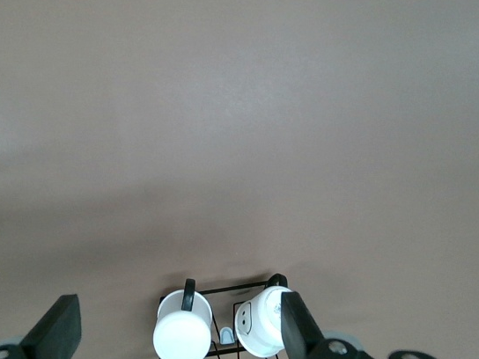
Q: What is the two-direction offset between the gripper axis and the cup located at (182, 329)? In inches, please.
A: 0.7 inches left, 8.8 inches down
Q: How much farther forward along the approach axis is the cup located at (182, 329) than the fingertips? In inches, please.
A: About 13.5 inches
